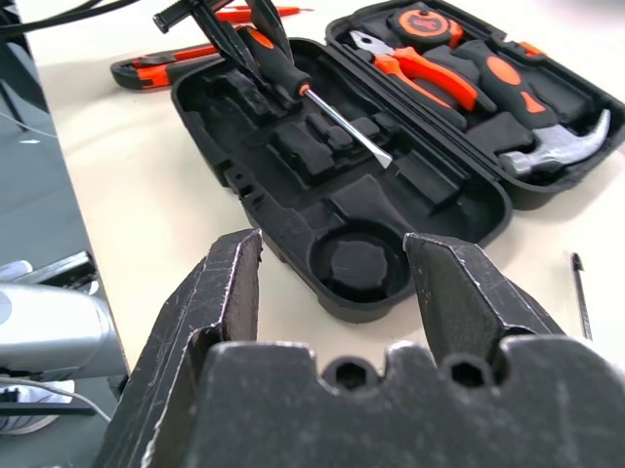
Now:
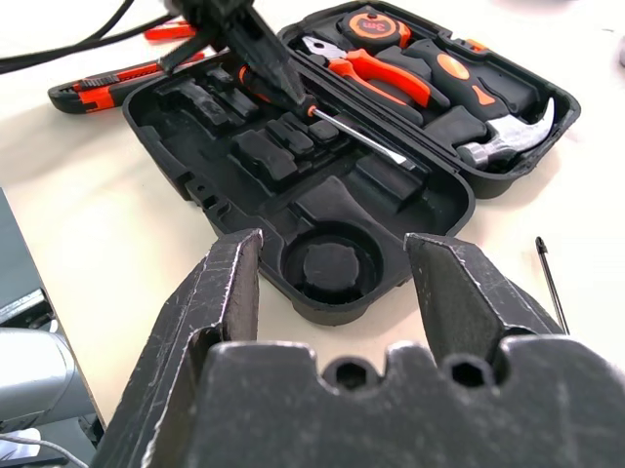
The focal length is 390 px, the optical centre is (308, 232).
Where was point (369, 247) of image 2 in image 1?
[398, 248]
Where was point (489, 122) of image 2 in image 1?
[536, 131]
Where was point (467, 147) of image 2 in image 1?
[509, 156]
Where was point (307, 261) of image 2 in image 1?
[335, 257]
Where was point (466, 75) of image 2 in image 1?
[516, 80]
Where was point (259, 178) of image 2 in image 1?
[296, 171]
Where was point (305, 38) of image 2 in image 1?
[353, 32]
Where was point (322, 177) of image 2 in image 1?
[358, 175]
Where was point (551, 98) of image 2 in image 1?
[606, 110]
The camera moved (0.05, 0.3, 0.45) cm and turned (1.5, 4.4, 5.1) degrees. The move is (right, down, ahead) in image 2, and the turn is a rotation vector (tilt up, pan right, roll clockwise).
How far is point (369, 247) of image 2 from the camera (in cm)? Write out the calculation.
Same point in image 1: (398, 248)
Lens distortion: small
Without the rotation = (398, 248) rotated by (-1.5, -4.4, -5.1) degrees = (369, 251)
Parallax in y = 251 − 247 = 4 px, too small to triangulate
Depth by eye ≈ 22.7 cm
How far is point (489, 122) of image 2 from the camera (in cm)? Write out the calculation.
Same point in image 1: (536, 131)
Lens distortion: small
Without the rotation = (536, 131) rotated by (-1.5, -4.4, -5.1) degrees = (487, 128)
Parallax in y = 128 − 122 = 6 px, too small to triangulate
Depth by eye ≈ 29.2 cm
